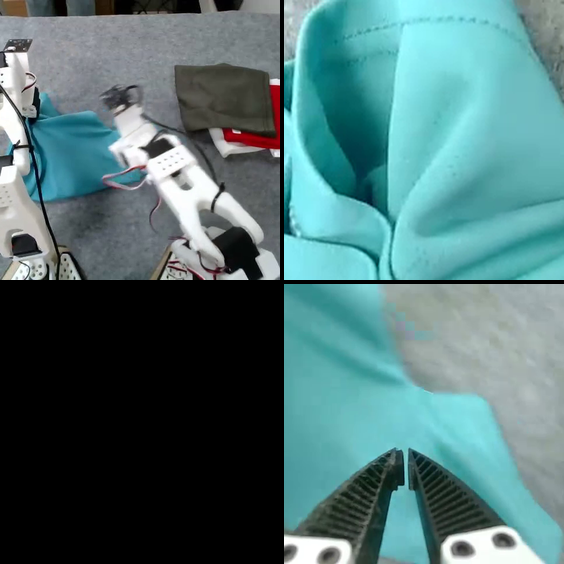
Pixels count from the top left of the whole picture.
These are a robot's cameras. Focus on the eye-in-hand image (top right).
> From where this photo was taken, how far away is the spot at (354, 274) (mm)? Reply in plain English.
From the viewpoint of this photo, the spot at (354, 274) is 127 mm away.
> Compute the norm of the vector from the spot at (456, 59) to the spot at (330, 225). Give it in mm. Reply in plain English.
Taking depth into account, the spot at (456, 59) and the spot at (330, 225) are 43 mm apart.
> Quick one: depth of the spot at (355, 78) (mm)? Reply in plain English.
In this image, the depth of the spot at (355, 78) is roughly 138 mm.
